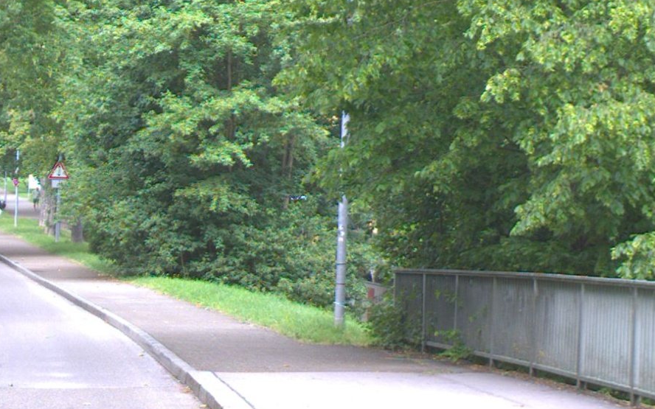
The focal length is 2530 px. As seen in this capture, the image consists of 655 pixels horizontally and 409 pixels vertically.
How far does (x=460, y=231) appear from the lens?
3139 centimetres

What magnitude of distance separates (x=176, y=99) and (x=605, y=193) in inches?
1597

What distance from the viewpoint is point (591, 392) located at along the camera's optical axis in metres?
21.6

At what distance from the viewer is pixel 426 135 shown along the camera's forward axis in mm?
25853

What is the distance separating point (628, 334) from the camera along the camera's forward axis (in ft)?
69.0

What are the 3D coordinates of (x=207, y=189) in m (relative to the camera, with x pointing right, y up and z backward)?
(-2.88, 0.37, -60.74)

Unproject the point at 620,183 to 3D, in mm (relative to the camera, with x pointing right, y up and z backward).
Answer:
(2570, 182, -22403)

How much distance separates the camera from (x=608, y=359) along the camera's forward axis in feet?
71.1

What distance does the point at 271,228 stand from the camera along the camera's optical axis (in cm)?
6148

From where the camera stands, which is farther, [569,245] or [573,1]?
[569,245]

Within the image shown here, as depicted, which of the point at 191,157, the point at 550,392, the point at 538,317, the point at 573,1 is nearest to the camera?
the point at 550,392

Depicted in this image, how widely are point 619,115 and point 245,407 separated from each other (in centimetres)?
429

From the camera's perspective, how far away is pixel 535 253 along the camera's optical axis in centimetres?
2511

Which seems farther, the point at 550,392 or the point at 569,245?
the point at 569,245

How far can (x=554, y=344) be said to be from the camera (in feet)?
78.6

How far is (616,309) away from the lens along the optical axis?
842 inches

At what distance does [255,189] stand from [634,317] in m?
39.8

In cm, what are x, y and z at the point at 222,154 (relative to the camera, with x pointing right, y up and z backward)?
(-248, 118, -5965)

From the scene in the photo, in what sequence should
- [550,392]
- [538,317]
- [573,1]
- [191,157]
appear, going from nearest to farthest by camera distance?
[550,392]
[573,1]
[538,317]
[191,157]

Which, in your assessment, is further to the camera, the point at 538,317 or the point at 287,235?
the point at 287,235

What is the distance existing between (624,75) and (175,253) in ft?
132

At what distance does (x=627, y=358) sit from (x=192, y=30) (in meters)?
40.2

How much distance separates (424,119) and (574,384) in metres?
4.04
